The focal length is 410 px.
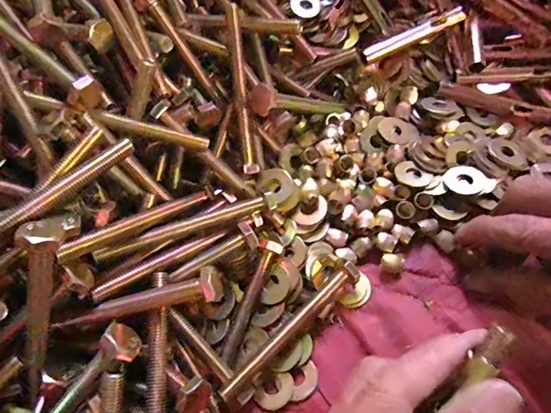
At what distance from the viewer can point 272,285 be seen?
24.7 centimetres

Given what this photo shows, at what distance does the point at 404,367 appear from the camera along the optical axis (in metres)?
0.159

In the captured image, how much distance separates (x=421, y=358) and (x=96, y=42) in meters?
0.230

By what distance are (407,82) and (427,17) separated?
0.186ft

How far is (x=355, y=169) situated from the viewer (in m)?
0.290

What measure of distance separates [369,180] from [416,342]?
111 mm

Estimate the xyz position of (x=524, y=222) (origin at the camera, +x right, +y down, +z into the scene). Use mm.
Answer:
(129, 8, 215)

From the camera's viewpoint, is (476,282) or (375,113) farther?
(375,113)

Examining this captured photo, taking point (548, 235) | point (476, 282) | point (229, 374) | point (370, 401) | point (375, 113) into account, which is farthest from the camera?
point (375, 113)

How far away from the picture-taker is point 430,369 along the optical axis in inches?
6.26

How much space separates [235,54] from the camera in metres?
0.258

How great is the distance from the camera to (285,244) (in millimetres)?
259

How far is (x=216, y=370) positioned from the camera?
0.221 m

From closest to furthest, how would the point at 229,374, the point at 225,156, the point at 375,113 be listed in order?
the point at 229,374 → the point at 225,156 → the point at 375,113

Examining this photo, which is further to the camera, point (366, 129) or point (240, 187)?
point (366, 129)

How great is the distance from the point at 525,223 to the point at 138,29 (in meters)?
0.240

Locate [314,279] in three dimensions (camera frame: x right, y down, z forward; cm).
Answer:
(2.4, 4.5, 25.0)

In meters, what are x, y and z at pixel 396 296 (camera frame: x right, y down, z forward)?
(0.076, 0.056, 0.255)

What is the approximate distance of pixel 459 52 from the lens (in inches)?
12.84

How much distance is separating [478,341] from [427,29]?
237mm

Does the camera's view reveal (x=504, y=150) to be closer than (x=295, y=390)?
No

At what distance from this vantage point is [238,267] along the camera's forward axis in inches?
10.00

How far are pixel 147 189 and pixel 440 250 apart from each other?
0.621 feet
